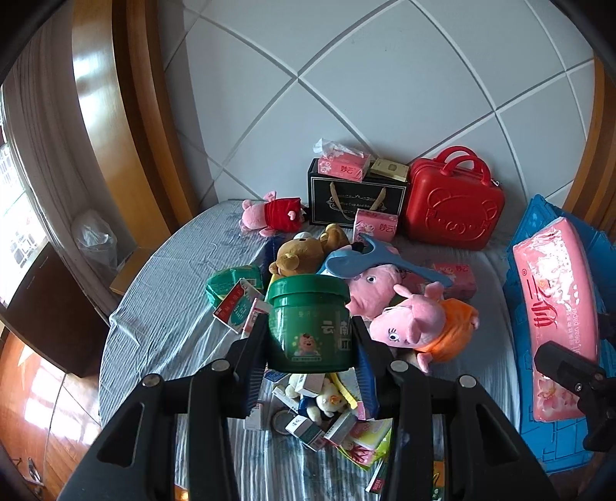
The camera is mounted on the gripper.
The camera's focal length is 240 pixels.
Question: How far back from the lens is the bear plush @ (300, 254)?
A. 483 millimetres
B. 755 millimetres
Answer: A.

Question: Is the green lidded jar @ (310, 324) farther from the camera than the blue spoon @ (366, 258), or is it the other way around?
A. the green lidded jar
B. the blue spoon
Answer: B.

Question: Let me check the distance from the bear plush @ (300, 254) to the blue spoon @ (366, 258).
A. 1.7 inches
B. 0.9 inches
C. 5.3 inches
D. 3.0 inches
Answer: C.

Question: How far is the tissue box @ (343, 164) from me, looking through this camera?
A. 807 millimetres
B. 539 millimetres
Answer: B.

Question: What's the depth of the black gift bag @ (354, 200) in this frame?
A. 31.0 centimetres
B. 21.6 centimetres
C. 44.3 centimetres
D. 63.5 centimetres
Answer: D.

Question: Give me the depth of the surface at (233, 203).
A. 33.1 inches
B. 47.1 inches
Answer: A.

